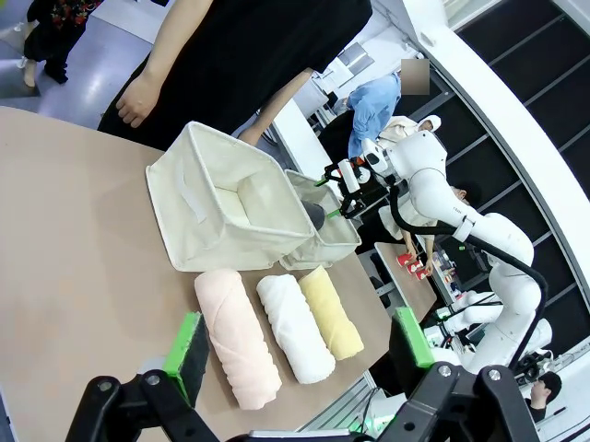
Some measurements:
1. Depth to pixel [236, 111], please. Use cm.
78.9
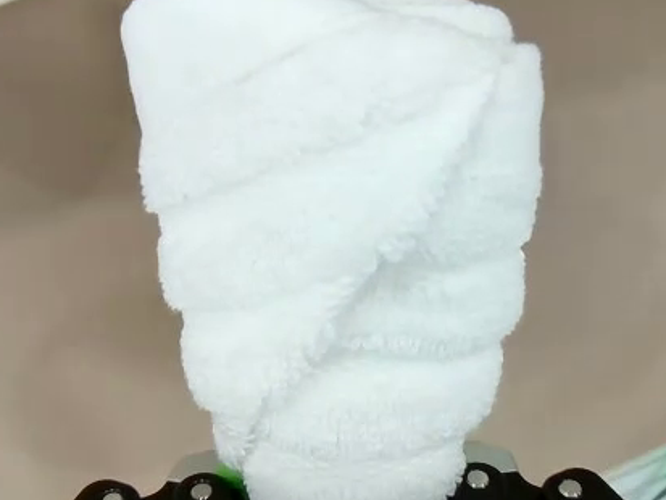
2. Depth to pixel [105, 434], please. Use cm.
25.2
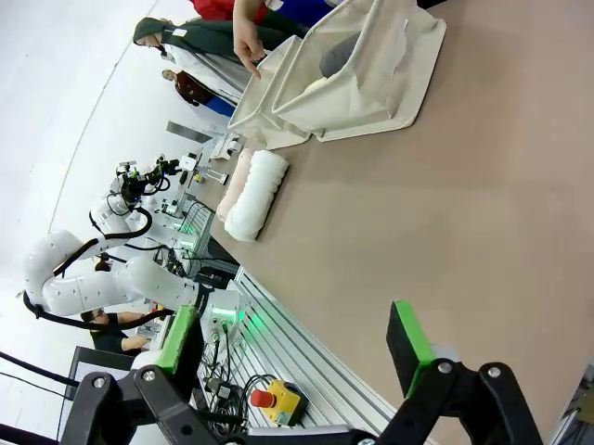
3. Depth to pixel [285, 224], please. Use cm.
66.9
